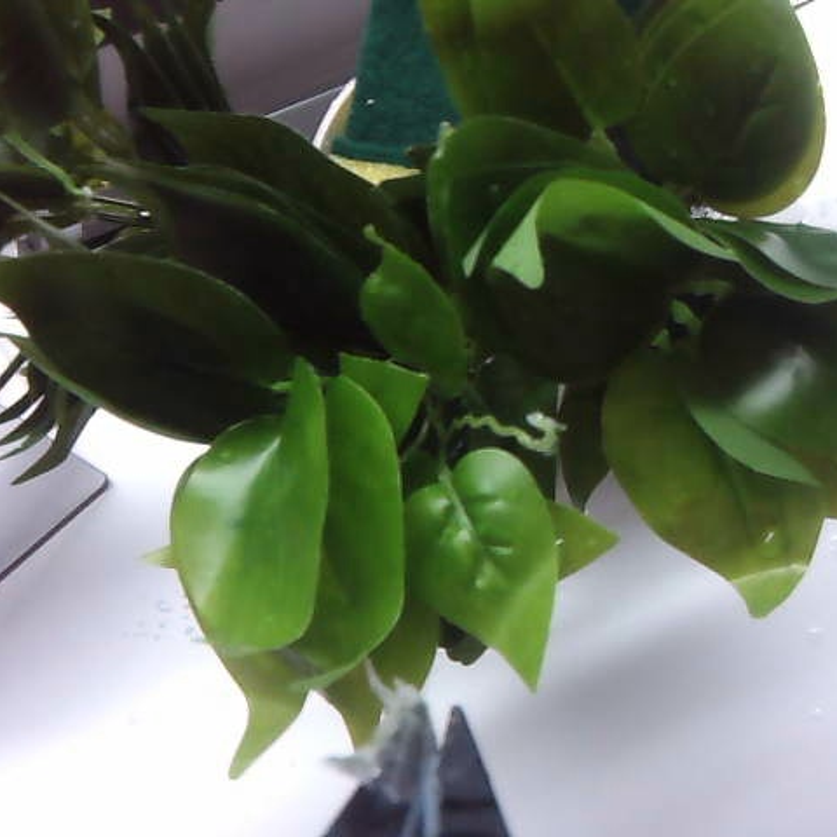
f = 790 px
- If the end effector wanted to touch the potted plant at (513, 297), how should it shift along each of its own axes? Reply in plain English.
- That's 0.4in to the right, 0.9in up and 3.5in forward.
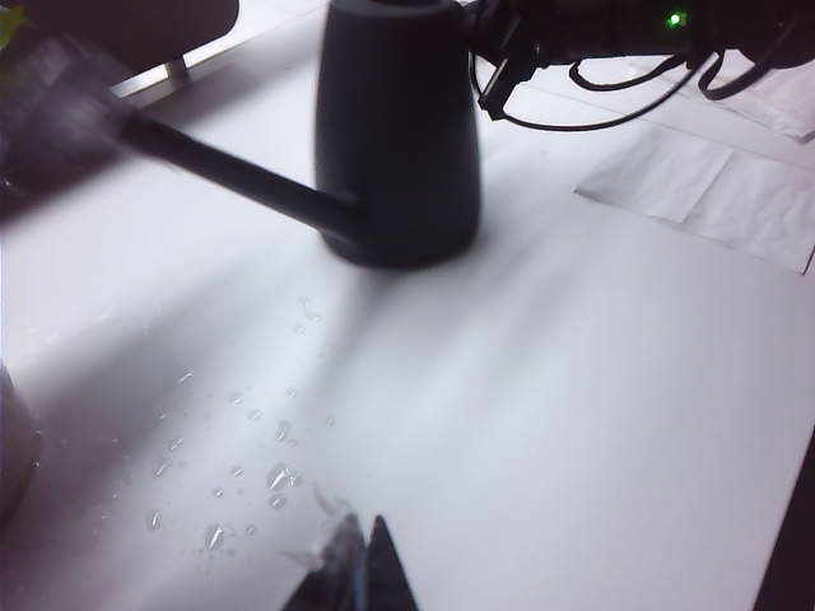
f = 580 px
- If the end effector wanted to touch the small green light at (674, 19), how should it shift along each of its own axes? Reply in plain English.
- That's 6.2in to the right, 2.4in up and 12.7in forward.
